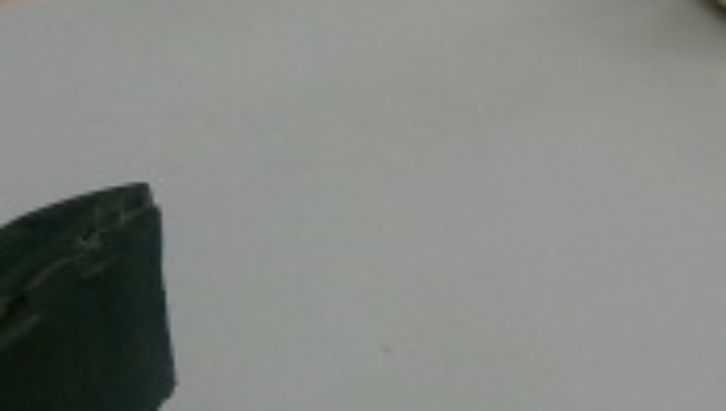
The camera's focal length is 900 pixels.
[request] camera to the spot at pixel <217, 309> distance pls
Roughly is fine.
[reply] 24 cm
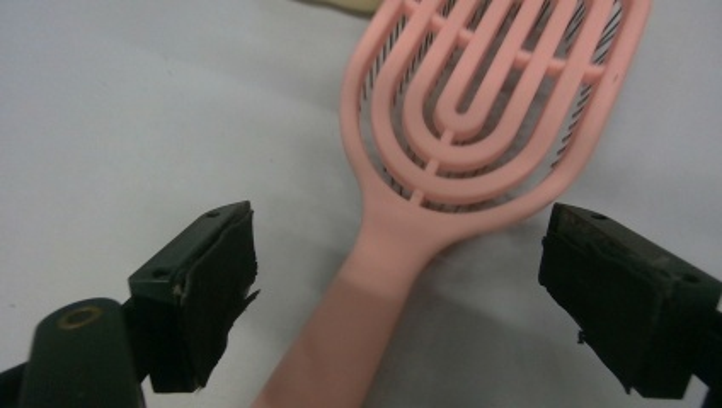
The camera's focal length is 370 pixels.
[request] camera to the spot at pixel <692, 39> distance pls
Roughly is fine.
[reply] 14 cm
